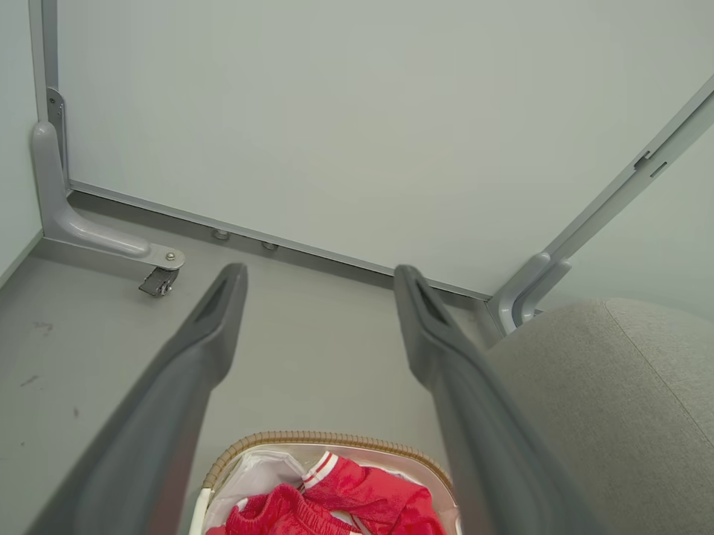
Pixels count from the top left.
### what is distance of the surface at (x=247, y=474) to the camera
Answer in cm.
The surface at (x=247, y=474) appears at a camera distance of 37.4 cm.

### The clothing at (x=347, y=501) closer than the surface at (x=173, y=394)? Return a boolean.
false

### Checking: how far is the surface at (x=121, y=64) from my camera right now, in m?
The camera sees the surface at (x=121, y=64) at a depth of 0.469 m.

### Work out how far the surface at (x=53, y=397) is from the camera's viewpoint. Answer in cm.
The surface at (x=53, y=397) appears at a camera distance of 42.6 cm.

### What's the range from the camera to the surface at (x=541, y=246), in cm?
The surface at (x=541, y=246) has a depth from the camera of 84.3 cm.

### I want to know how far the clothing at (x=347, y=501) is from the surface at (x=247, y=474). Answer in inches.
A straight line from the clothing at (x=347, y=501) to the surface at (x=247, y=474) would be 4.4 in long.

